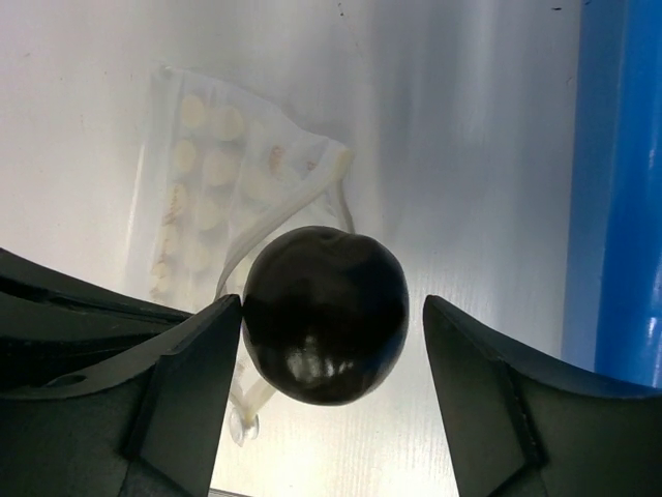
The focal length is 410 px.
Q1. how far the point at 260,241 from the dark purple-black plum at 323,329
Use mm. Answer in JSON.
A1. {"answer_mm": 112}

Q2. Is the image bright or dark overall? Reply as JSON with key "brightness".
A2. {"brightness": "bright"}

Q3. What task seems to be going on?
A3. Picking up a dark, round, plum-like object

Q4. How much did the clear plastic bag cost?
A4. Can't tell from the photo

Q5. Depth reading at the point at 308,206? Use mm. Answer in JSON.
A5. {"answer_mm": 225}

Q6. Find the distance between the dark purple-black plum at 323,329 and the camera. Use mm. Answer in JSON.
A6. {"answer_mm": 131}

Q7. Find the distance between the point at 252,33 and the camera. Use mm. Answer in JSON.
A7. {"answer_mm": 205}

